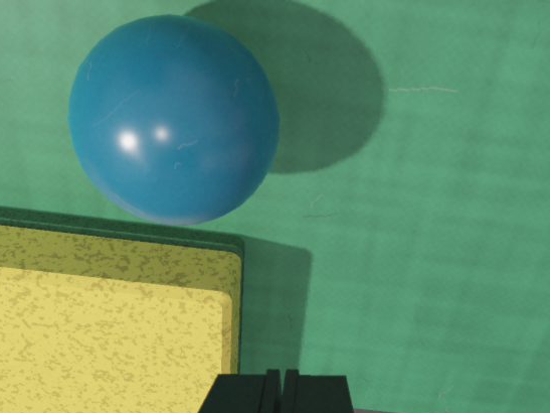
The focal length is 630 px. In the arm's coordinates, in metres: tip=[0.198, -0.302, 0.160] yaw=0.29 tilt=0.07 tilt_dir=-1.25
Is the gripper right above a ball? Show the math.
Ball: pixel (173, 120)
Going straight down, the gripper lands at: (316, 147)
Error right in the picture: about -0.022 m
Error up in the picture: about 0.025 m
Picture right, in the arm's axes = (cos(yaw), sin(yaw)) = (cos(0.29), sin(0.29)) = (0.958, 0.286)
Picture up, in the arm's axes = (-sin(yaw), cos(yaw)) = (-0.286, 0.958)
Move = error right * picture right + error up * picture up = -0.022 * (0.958, 0.286) + 0.025 * (-0.286, 0.958) = (-0.028, 0.018) m
New position = tip + move = (0.198, -0.302) + (-0.028, 0.018) = (0.170, -0.284) m
Length of the move = sqrt((-0.028)^2 + 0.018^2) = 0.033 m
Lined up (within 0.02 m)? 0.033 >= 0.02, so no
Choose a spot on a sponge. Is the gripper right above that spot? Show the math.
Sponge: pixel (104, 320)
Going straight down, the gripper lands at: (316, 147)
Error right in the picture: about -0.052 m
Error up in the picture: about -0.034 m
Picture right, in the arm's axes = (cos(yaw), sin(yaw)) = (cos(0.29), sin(0.29)) = (0.958, 0.286)
Picture up, in the arm's axes = (-sin(yaw), cos(yaw)) = (-0.286, 0.958)
Move = error right * picture right + error up * picture up = -0.052 * (0.958, 0.286) + (-0.034) * (-0.286, 0.958) = (-0.040, -0.047) m
New position = tip + move = (0.198, -0.302) + (-0.040, -0.047) = (0.158, -0.349) m
Length of the move = sqrt((-0.040)^2 + (-0.047)^2) = 0.062 m
Lined up (within 0.02 m)? 0.062 >= 0.02, so no
